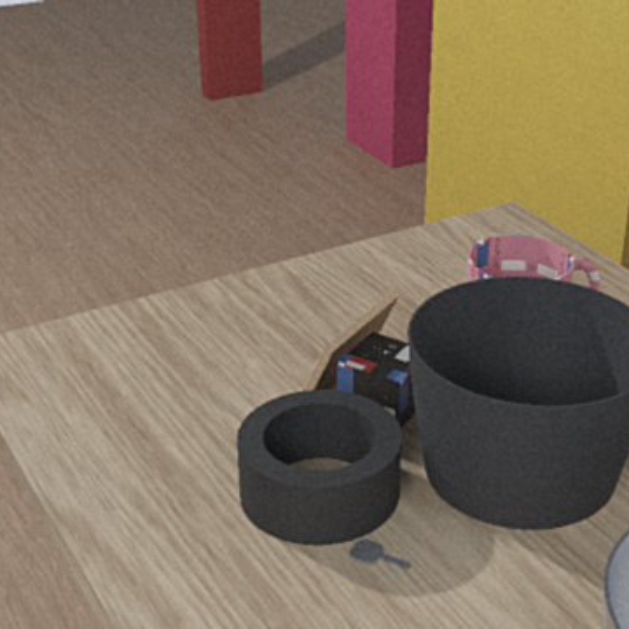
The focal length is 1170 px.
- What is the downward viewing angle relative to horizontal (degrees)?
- 30°
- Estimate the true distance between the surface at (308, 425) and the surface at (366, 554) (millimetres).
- 115 mm
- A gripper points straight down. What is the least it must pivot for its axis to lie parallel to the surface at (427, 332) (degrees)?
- 7°
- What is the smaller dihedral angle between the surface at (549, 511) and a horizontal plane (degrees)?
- 81°
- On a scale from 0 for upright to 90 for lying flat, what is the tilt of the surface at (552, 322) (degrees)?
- 8°
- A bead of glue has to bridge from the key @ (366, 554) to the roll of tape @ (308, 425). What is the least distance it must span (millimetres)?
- 4 mm
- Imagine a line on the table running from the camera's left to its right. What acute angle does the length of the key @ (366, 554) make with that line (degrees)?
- 30°
